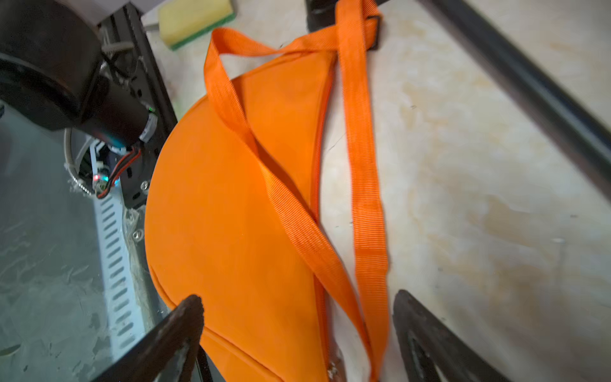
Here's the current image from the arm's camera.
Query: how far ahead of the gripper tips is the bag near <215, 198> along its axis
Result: 0.109 meters
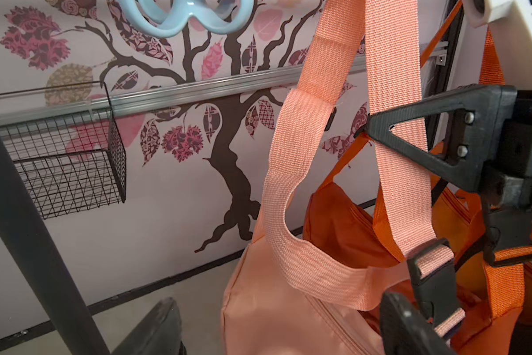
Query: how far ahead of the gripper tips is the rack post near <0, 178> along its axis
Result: 0.078 meters
